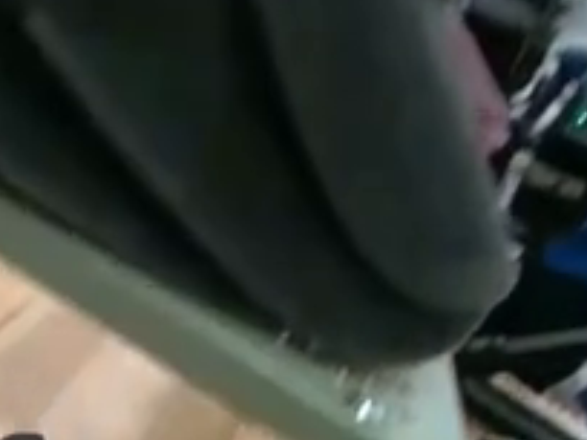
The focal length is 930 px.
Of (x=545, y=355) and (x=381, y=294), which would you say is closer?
(x=381, y=294)

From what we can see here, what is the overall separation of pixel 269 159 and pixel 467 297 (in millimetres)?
54

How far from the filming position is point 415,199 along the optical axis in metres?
0.203

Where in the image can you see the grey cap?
[194,61]

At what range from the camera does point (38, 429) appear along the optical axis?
36.5 cm

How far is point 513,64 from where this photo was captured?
1.880 ft

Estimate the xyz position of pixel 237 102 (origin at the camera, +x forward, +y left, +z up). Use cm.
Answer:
(19.3, 1.2, 2.4)

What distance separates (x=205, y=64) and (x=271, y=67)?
0.013 m

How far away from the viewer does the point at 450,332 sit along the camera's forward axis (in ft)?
0.695

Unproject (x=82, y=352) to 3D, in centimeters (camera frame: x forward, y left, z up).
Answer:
(43.5, 10.2, -6.3)

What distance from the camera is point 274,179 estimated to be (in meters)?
0.200

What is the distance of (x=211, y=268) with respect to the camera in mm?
202

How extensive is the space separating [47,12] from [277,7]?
0.045m

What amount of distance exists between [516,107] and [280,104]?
40.6 cm

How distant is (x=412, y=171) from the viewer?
20.2 centimetres

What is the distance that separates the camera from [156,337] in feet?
0.608

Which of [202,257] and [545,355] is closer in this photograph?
[202,257]
